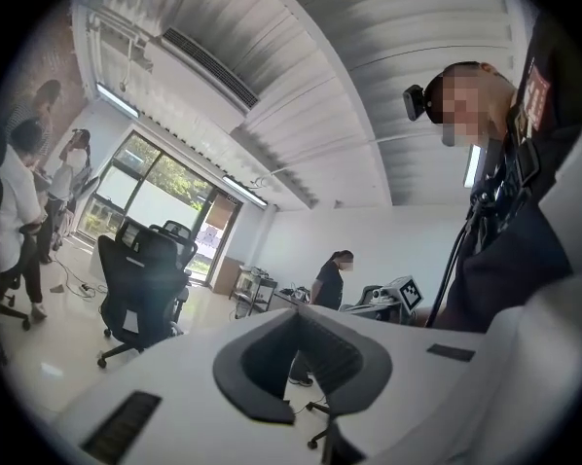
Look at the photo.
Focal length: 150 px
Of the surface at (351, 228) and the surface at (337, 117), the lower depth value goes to the surface at (337, 117).
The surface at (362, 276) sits three hundred seventeen centimetres from the camera.
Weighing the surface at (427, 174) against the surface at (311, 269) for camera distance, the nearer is the surface at (427, 174).
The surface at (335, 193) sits three hundred ninety-three centimetres from the camera.
